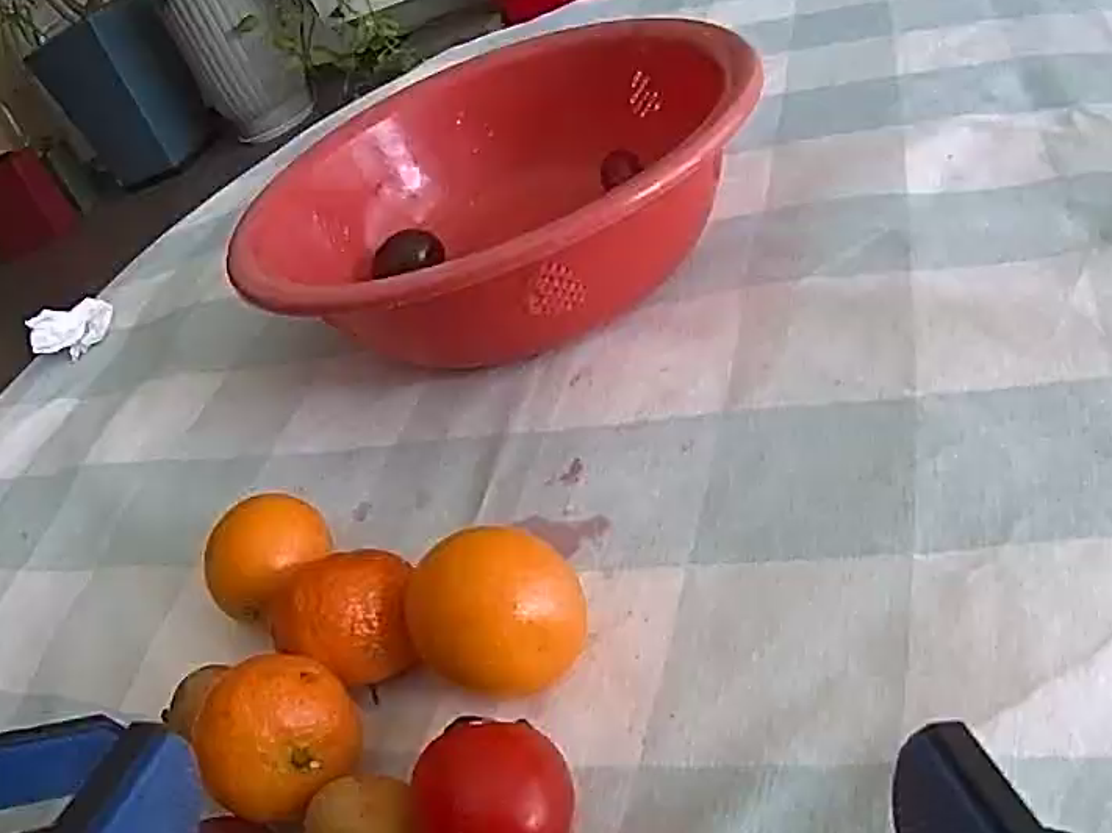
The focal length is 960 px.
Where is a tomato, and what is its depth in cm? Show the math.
Position in the image: (490, 786)
Edge pixels: (415, 796), (574, 809)
Apparent size = sqrt((574 - 415)^2 + (809 - 796)^2) = 160 px
Physical size ≈ 3.0 cm
Depth = focal length * physical size / apparent size = 960 * 3.0 / 160 = 18.0 cm
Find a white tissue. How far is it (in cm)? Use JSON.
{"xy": [82, 327], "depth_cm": 46.3}
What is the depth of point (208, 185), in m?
2.324
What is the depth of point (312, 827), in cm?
18.4
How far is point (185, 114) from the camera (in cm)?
249.2
